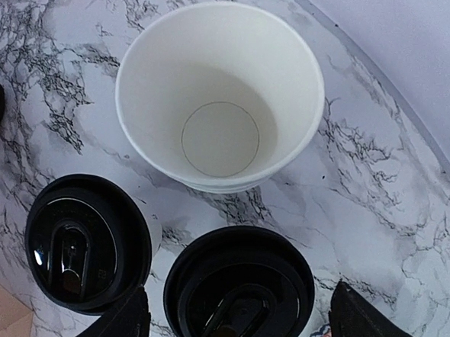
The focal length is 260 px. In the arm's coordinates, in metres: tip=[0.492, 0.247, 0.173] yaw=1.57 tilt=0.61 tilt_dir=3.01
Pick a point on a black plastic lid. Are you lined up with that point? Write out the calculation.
Black plastic lid: pixel (239, 287)
Going straight down, the gripper lands at: (234, 279)
Gap right in the image ≈ 0.002 m
Gap up in the image ≈ -0.004 m
Image right, in the arm's axes = (cos(yaw), sin(yaw)) = (cos(1.57), sin(1.57)) = (0.001, 1.000)
Image up, in the arm's axes = (-sin(yaw), cos(yaw)) = (-1.000, 0.001)
Move = gap right · image right + gap up · image up = 0.002 · (0.001, 1.000) + (-0.004) · (-1.000, 0.001) = (0.004, 0.002) m
Goal = tip + move = (0.492, 0.247) + (0.004, 0.002) = (0.496, 0.249) m
Length of the move = √(0.004² + 0.002²) = 0.004 m
Lined up (within 0.02 m)? 0.004 < 0.02, so yes
